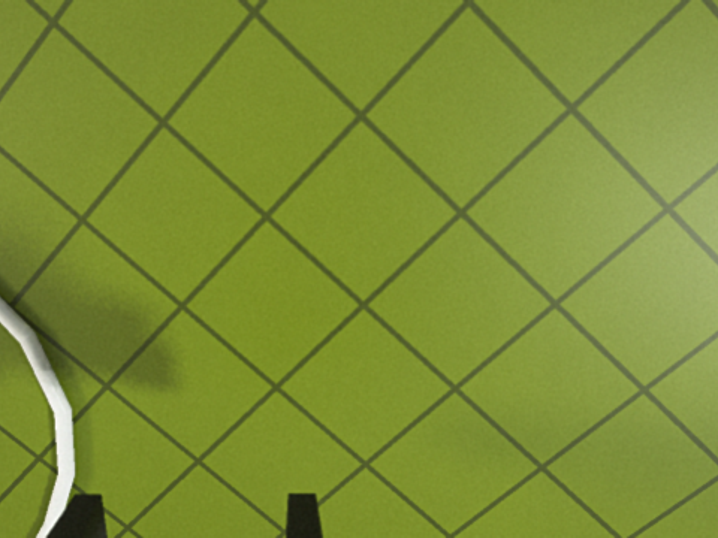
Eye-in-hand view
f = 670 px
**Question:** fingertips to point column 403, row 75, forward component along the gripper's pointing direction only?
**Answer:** 3.9 centimeters more.

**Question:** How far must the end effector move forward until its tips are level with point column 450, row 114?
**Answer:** That'd be 3.8 centimeters.

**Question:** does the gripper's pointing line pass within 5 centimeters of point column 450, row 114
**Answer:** No.

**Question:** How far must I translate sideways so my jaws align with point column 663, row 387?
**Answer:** 9.9 centimeters right.

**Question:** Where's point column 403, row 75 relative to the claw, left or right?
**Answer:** Right, judging by the image.

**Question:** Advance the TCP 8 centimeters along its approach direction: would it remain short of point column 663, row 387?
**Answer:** No.

